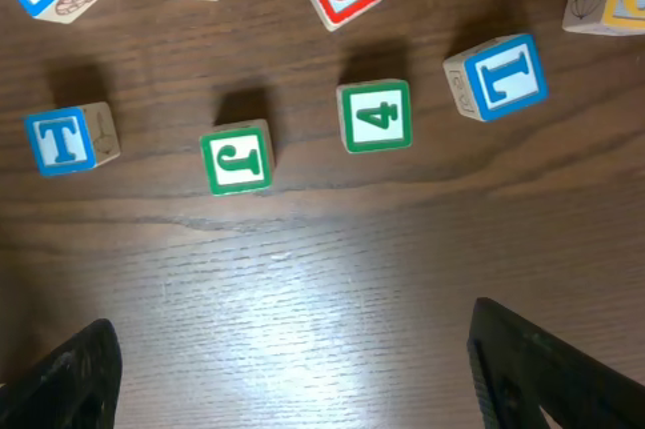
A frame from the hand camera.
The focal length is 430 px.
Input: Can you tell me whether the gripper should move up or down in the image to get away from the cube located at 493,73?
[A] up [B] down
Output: [B] down
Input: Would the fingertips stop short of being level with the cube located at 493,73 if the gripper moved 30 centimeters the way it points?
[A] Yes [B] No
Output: [B] No
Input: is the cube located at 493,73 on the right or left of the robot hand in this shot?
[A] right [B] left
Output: [A] right
